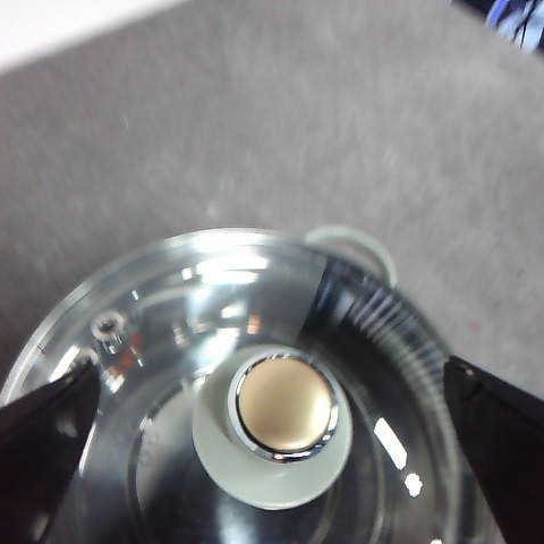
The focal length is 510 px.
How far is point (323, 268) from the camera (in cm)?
32.3
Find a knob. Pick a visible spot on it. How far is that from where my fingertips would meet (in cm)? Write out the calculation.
Where the fingertips would meet: pixel (272, 376), depth ≈ 13.3 cm
Knob: pixel (286, 407), depth ≈ 21.0 cm
Ahead = object depth - fingertip depth = 21.0 - 13.3 = 7.7 cm
Right of the fingertips ≈ 0.6 cm
Down from the fingertips ≈ 2.8 cm
Straight-line distance = √(ahead² + right² + down²) = √(7.7² + 0.6² + 2.8²) = 8.2 cm
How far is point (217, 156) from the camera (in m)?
0.526
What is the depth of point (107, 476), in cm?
30.7
